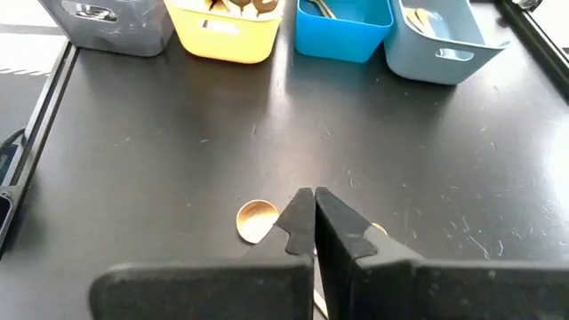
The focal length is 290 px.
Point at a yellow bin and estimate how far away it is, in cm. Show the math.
Position in the image: (222, 36)
Opposite edges: (177, 32), (276, 32)
Span in the image = 276 − 177 = 99 px
Actual span ≈ 12.2 cm
Distance = focal length × actual span ÷ span in the image = 290 × 12.2 ÷ 99 = 35.7 cm
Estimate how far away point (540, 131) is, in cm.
39.6
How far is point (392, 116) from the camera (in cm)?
37.7
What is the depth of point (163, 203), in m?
0.28
